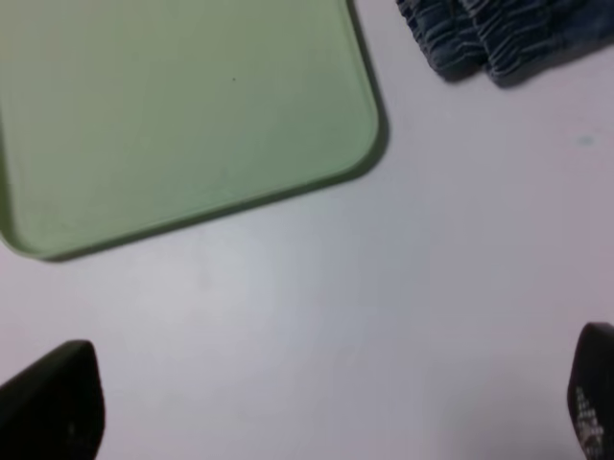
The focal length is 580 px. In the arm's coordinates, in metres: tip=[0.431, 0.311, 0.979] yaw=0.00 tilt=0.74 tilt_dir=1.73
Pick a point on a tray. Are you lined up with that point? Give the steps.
Tray: pixel (174, 115)
Going straight down, the gripper lands at: (372, 408)
Error right in the picture ≈ -0.119 m
Error up in the picture ≈ 0.182 m
Picture right, in the arm's axes = (cos(yaw), sin(yaw)) = (cos(0.00), sin(0.00)) = (1.000, 0.000)
Picture up, in the arm's axes = (-sin(yaw), cos(yaw)) = (0.000, 1.000)
Move = error right × picture right + error up × picture up = -0.119 × (1.000, 0.000) + 0.182 × (0.000, 1.000) = (-0.119, 0.182) m
New position = tip + move = (0.431, 0.311) + (-0.119, 0.182) = (0.312, 0.493) m
Distance to move = √((-0.119)² + 0.182²) = 0.217 m
Lined up (within 0.02 m)? 0.217 ≥ 0.02, so no
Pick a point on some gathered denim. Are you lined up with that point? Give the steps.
Gathered denim: pixel (480, 39)
Going straight down, the gripper lands at: (372, 408)
Error right in the picture ≈ 0.067 m
Error up in the picture ≈ 0.186 m
Picture right, in the arm's axes = (cos(yaw), sin(yaw)) = (cos(0.00), sin(0.00)) = (1.000, 0.000)
Picture up, in the arm's axes = (-sin(yaw), cos(yaw)) = (0.000, 1.000)
Move = error right × picture right + error up × picture up = 0.067 × (1.000, 0.000) + 0.186 × (0.000, 1.000) = (0.067, 0.186) m
New position = tip + move = (0.431, 0.311) + (0.067, 0.186) = (0.498, 0.497) m
Distance to move = √(0.067² + 0.186²) = 0.198 m
Lined up (within 0.02 m)? 0.198 ≥ 0.02, so no
